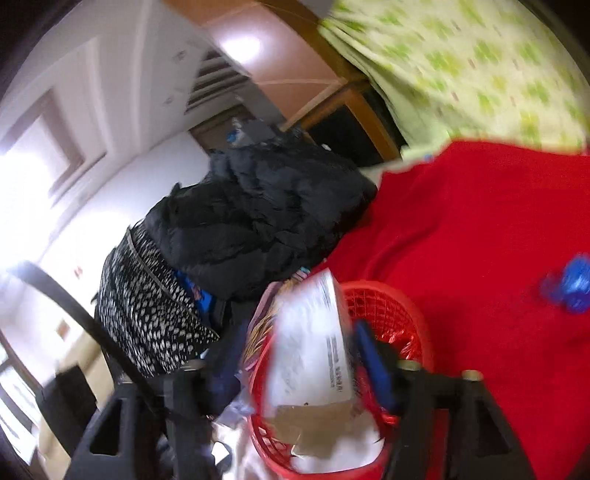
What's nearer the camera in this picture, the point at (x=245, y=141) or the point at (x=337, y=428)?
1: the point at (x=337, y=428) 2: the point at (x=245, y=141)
1
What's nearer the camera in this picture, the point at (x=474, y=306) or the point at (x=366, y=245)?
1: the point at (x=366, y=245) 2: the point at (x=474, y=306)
2
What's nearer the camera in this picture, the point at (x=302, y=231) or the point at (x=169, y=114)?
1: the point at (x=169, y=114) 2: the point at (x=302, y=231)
2
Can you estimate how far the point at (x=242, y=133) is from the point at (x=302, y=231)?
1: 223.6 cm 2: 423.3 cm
2
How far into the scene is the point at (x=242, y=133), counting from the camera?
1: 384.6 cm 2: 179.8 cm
1
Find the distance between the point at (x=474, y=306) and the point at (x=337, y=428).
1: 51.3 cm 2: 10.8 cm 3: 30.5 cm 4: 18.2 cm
3
